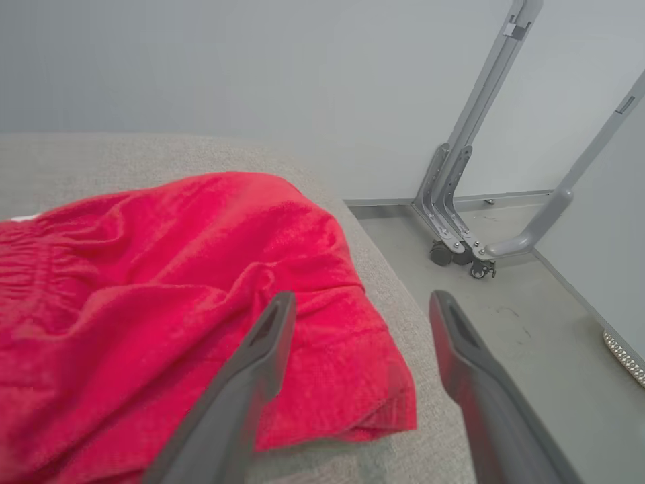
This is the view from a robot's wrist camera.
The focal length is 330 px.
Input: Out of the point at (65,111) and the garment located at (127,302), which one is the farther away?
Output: the point at (65,111)
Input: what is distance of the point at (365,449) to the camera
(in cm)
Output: approx. 12.9 cm
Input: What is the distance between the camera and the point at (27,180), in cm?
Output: approx. 20.4 cm
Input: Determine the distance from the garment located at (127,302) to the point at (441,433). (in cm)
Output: approx. 14.1 cm
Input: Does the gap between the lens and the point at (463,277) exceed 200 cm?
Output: nope
